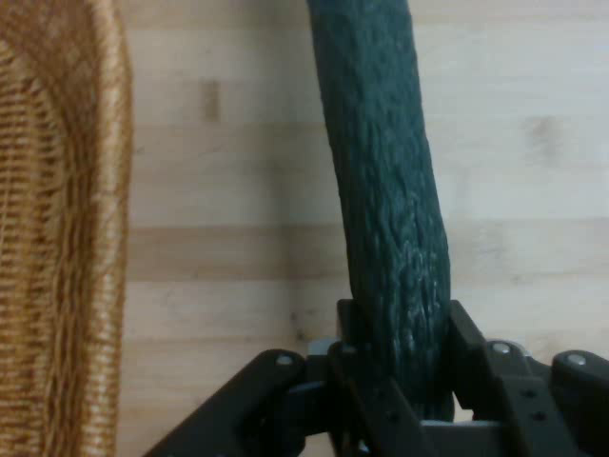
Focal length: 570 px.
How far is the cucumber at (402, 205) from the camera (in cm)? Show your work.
Actual size ≈ 2.6 cm
Edge pixels: (343, 215), (438, 200)
Apparent size = √((438 − 343)² + (215 − 200)²) = 96 px
Depth = focal length × actual size / apparent size = 570 × 2.6 / 96 = 15.4 cm
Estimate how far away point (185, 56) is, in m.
0.27
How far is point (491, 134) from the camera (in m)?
0.27
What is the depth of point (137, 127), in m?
0.27
